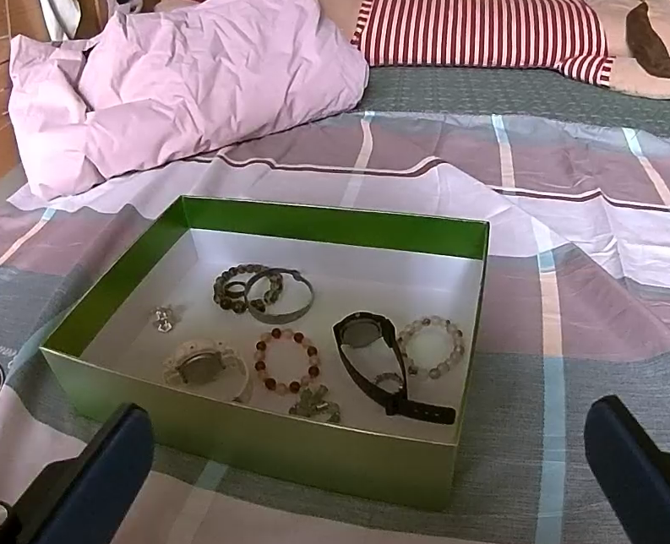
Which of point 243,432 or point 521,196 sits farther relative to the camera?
point 521,196

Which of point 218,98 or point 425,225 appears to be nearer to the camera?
point 425,225

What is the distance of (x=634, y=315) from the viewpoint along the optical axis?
0.359 metres

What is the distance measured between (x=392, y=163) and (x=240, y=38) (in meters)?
0.317

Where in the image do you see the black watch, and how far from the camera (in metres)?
(380, 360), 0.371 metres

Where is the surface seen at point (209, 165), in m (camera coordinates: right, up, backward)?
(-0.168, 0.139, -0.668)

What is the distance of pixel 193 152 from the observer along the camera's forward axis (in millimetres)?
682

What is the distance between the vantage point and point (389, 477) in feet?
0.867

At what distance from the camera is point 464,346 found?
1.231 feet

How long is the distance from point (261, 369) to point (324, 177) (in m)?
0.312

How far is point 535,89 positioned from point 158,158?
0.663 meters

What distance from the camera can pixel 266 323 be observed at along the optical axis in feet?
1.376

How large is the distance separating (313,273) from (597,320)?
243 millimetres

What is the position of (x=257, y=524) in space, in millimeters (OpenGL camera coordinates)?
(-48, -149, -280)

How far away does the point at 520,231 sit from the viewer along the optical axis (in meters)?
0.475

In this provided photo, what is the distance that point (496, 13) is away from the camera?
3.096 feet

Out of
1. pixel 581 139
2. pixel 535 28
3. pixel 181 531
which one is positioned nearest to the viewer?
pixel 181 531

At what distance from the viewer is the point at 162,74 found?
0.671 meters
